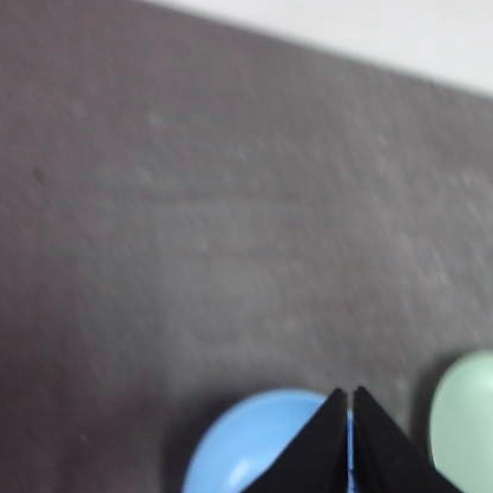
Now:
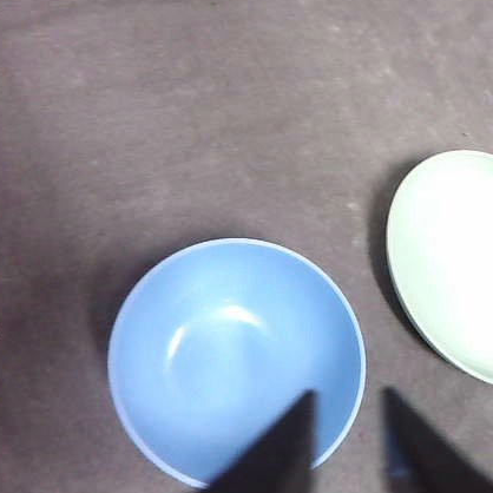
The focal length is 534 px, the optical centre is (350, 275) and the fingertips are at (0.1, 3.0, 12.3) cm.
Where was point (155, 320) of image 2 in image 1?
[225, 456]
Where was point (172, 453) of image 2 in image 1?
out of view
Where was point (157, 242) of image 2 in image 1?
[234, 384]
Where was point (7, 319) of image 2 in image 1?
[95, 429]
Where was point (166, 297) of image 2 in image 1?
[239, 439]
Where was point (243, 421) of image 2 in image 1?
out of view
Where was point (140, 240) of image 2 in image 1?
[221, 381]
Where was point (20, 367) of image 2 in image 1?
[94, 475]
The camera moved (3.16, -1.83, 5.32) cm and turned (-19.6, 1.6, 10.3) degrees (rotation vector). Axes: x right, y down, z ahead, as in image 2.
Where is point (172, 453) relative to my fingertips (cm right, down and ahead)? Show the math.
In image 1: out of view, so can't triangulate
Depth: about 27.4 cm
Right of the camera = (x - centre x) * depth / focal length = (172 - 350) * 27.4 / 534 = -9.1 cm
Down from the camera = (y - centre y) * depth / focal length = (453 - 275) * 27.4 / 534 = 9.1 cm
Offset = (right, down, depth) - fingertips = (-9.1, 9.1, 27.4) - (0.1, 3.0, 12.3) = (-9.2, 6.1, 15.1) cm
Between the fingers? no
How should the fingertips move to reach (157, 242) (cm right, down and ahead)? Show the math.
In image 1: (234, 384)
Lens distortion: small
Corrected for the turn = (234, 384) rotated by (19.6, -1.6, -10.3) degrees = (225, 221)
Disparity in x = 225 - 157 = 68 px
Pixels from centre = 225 - 350 = -125 px
Depth = (focal length * move right - pixels from centre * move ahead) / disparity = (534 * 3.16 - (-125) * 5.32) / 68 = (1687.44 - (-665)) / 68 = 2352.44 / 68 = 34.6 cm
Right of the camera = (x - centre x) * depth / focal length = (157 - 350) * 34.6 / 534 = -12.5 cm
Down from the camera = (y - centre y) * depth / focal length = (242 - 275) * 34.6 / 534 = -2.1 cm
Offset = (right, down, depth) - fingertips = (-12.5, -2.1, 34.6) - (0.1, 3.0, 12.3) = (-12.6, -5.1, 22.3) cm
Between the fingers? no
